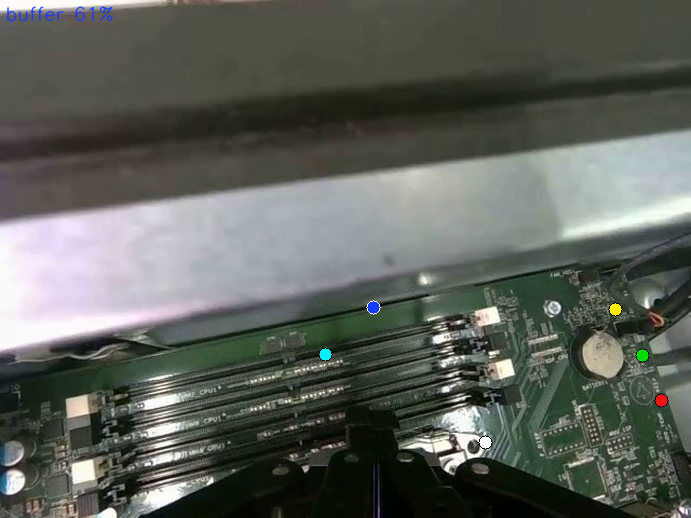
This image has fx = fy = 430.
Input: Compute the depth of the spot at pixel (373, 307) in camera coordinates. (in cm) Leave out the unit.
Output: 17.8
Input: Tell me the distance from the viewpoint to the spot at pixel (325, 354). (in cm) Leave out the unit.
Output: 17.1
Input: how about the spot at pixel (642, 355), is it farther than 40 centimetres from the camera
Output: no
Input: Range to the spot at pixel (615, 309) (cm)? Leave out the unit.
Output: 19.8
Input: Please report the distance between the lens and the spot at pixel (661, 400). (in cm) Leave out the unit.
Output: 19.2
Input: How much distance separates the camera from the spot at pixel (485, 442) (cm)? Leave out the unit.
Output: 17.5
